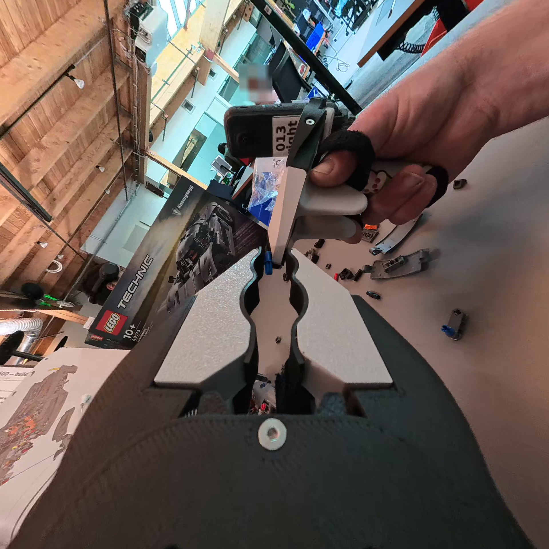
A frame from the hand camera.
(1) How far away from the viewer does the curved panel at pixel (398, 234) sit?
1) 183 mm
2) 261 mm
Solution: 2
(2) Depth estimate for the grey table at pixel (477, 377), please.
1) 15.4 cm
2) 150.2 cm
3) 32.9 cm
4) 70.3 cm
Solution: 1
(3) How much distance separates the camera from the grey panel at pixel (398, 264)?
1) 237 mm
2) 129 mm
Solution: 1
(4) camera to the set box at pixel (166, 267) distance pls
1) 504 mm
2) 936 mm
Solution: 1
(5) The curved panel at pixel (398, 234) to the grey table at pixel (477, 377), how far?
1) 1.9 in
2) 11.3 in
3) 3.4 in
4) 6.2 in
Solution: 4
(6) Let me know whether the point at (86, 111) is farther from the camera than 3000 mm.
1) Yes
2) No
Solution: 1
